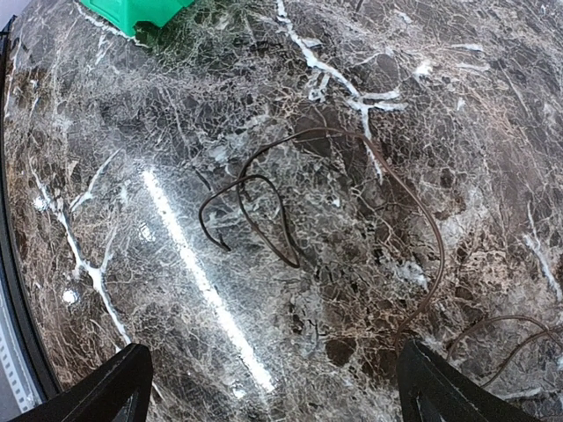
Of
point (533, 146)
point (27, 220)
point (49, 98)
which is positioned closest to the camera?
point (533, 146)

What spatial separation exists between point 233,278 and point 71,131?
0.697 ft

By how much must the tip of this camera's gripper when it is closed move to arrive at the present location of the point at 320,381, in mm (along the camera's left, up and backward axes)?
(-25, -40, -51)

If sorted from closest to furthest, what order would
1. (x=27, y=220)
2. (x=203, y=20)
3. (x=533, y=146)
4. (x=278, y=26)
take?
(x=533, y=146) → (x=278, y=26) → (x=203, y=20) → (x=27, y=220)

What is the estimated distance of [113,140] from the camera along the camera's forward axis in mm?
213

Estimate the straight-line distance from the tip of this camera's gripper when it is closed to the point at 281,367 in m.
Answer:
0.067

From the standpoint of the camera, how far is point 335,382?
0.142m

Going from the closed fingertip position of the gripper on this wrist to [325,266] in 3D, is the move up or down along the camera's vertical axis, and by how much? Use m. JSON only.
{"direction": "up", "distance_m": 0.023}

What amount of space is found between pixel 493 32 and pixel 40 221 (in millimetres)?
404

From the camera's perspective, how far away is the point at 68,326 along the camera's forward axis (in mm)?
201

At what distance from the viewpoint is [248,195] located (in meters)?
0.172

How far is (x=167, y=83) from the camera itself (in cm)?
20.5

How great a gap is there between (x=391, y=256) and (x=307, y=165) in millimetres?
67

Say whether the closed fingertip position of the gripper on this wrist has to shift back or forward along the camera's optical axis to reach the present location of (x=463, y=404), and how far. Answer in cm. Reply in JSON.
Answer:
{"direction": "back", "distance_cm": 4.0}

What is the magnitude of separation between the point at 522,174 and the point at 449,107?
5.7cm

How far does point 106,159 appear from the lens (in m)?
0.212

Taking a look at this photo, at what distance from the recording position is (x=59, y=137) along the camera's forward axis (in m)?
0.239

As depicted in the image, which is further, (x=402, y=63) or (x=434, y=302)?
(x=402, y=63)

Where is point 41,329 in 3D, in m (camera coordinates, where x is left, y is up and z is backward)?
(0.219, -0.111, -0.212)

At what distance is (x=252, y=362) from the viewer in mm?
156

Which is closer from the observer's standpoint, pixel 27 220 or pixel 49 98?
pixel 27 220

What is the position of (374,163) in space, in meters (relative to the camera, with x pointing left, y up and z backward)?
(-0.054, 0.026, -0.155)

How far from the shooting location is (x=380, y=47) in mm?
163

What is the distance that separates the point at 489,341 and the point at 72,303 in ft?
0.955

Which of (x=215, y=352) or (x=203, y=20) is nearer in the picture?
(x=215, y=352)

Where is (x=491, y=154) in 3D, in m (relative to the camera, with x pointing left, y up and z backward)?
(-0.122, 0.032, -0.136)

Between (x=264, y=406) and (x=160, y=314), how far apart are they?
3.40 inches
